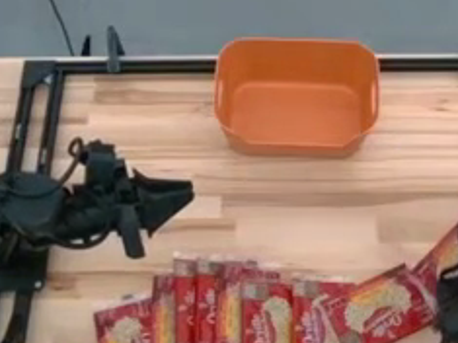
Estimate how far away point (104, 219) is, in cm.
74.3
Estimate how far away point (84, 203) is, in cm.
73.3
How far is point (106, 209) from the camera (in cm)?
74.2
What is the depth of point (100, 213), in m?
0.741
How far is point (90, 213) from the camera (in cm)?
73.8
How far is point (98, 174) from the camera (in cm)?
72.6
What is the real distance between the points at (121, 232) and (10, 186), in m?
0.127
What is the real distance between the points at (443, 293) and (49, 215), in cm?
55.8
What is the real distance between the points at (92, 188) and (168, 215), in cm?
9.7
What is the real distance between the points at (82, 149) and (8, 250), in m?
0.270
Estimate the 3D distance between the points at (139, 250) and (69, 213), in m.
0.104
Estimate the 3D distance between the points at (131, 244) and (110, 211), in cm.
7.0
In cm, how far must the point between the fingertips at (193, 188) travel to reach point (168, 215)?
5.1
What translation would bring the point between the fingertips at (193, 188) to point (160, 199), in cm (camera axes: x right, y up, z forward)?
-3.4, -1.2, -4.2
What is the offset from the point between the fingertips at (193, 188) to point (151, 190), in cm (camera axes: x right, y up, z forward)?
-5.6, -0.3, 0.4
